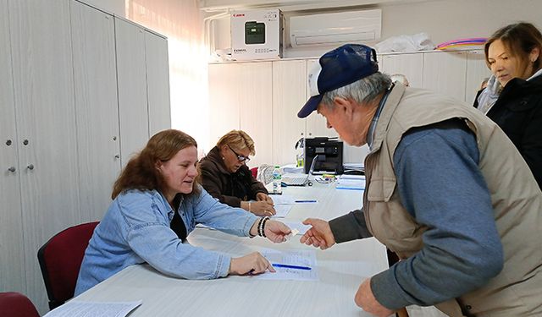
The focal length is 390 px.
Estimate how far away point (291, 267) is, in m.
1.428
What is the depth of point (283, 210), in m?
2.338
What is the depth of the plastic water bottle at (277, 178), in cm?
324.8
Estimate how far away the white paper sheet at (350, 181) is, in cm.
321.9
